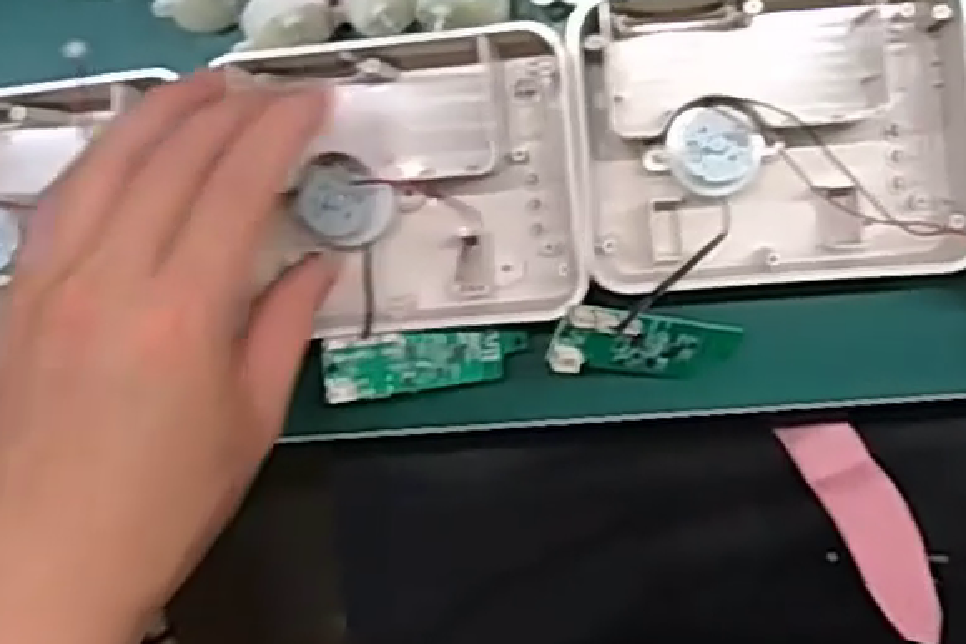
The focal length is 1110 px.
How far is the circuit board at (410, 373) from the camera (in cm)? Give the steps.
Endpoints: (318, 364), (528, 340)
True size ≈ 7.3 cm
Size in pixels = √((528 - 318)² + (364 - 340)²) = 211 px
Depth = focal length × true size / size in pixels = 1110 × 7.3 / 211 = 38.4 cm
